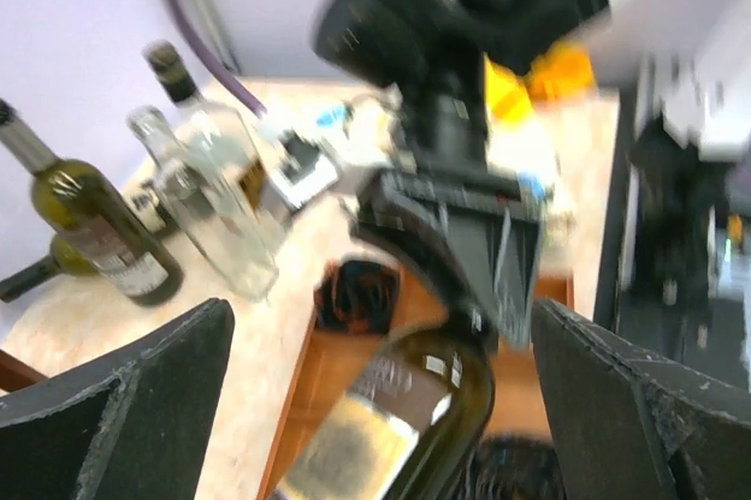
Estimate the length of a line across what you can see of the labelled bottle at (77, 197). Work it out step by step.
True span: about 7.2 cm
Edge pixels: (50, 225), (101, 174)
Apparent span = sqrt((101 - 50)^2 + (225 - 174)^2) = 72 px
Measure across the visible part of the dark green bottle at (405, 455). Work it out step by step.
True span: about 7.3 cm
Edge pixels: (335, 405), (452, 489)
Apparent span = sqrt((452 - 335)^2 + (489 - 405)^2) = 144 px
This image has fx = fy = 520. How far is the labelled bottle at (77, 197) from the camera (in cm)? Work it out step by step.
Distance = focal length * true span / apparent span = 520 * 7.2 / 72 = 52.0 cm
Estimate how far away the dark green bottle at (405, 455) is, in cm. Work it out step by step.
Distance = focal length * true span / apparent span = 520 * 7.3 / 144 = 26.4 cm
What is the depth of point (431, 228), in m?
0.290
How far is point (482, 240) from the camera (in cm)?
30.1
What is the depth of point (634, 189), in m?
0.619
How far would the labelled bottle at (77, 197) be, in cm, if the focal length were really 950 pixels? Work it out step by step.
Distance = focal length * true span / apparent span = 950 * 7.2 / 72 = 95.0 cm
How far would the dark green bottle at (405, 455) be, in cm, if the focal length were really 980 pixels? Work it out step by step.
Distance = focal length * true span / apparent span = 980 * 7.3 / 144 = 49.7 cm
